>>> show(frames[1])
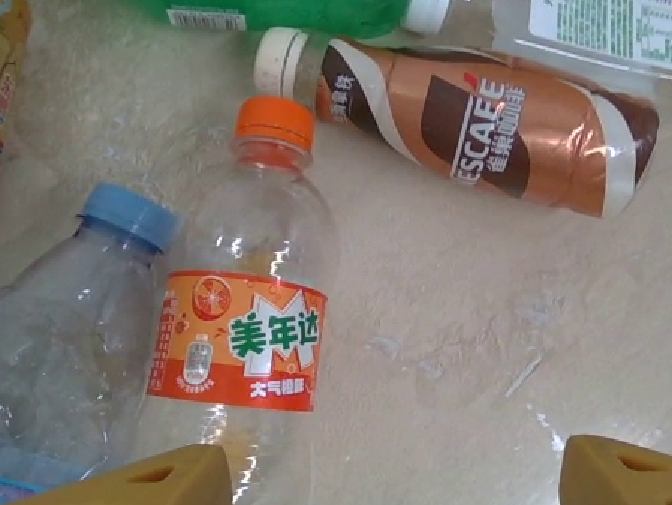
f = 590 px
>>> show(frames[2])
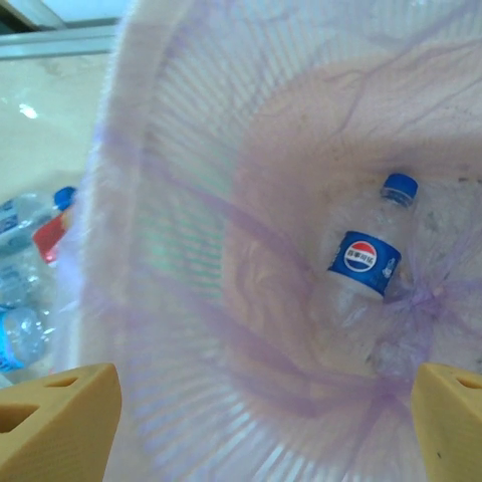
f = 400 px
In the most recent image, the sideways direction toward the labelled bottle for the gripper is right.
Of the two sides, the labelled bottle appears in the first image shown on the left.
